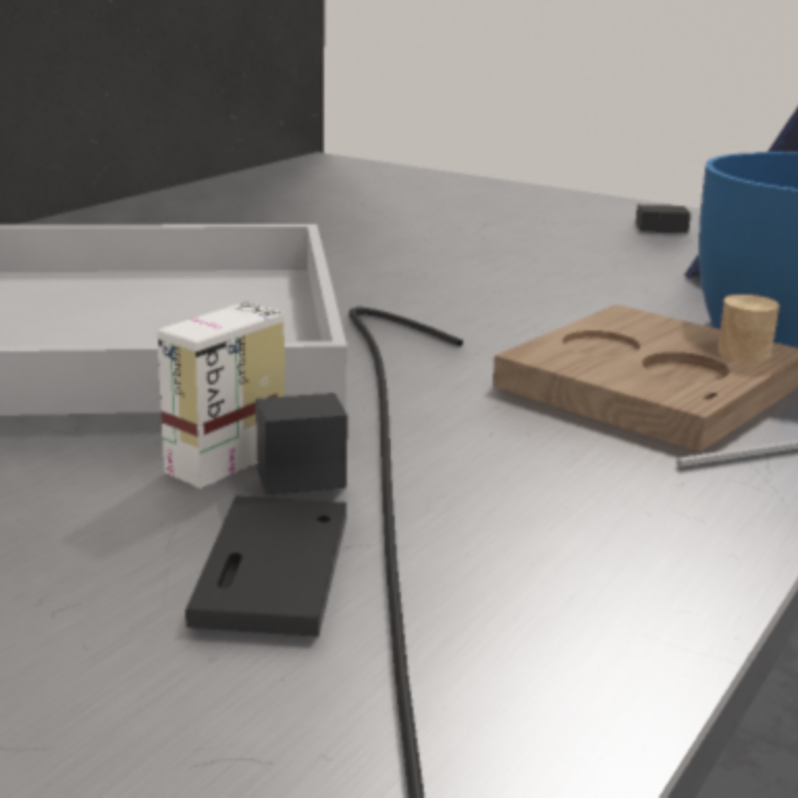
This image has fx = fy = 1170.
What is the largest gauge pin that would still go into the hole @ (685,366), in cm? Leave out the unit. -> 4.9
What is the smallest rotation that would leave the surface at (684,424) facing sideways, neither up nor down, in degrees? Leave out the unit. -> 1
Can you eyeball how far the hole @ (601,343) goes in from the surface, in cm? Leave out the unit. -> 0.5
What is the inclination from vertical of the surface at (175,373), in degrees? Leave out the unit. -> 0
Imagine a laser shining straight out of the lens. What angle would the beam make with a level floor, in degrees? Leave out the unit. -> 22
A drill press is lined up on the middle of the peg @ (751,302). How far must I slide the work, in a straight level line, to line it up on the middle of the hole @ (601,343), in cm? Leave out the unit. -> 8.3
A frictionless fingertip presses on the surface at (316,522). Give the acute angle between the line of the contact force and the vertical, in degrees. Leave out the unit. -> 2
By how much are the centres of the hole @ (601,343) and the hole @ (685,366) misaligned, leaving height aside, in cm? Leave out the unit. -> 5.6
